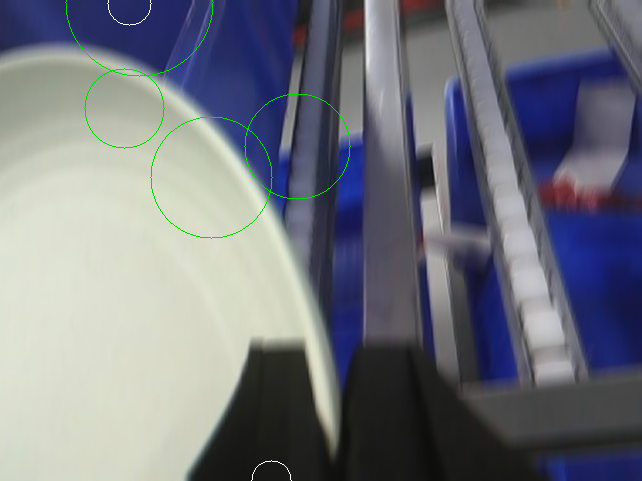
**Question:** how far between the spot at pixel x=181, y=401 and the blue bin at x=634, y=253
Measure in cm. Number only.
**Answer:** 75.0

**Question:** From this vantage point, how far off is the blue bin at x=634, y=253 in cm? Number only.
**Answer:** 77.1

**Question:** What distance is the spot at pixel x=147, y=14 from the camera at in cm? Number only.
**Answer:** 67.0

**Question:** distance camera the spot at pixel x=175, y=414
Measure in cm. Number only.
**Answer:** 15.7

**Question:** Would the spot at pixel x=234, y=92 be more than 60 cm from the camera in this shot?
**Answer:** No.

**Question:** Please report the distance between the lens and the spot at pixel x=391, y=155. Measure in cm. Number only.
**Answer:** 49.1

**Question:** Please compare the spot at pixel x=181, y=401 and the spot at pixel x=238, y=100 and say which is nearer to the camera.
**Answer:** spot at pixel x=181, y=401

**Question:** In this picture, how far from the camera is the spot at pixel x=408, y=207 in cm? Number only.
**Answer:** 44.6

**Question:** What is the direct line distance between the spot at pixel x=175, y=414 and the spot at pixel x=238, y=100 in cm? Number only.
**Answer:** 36.2

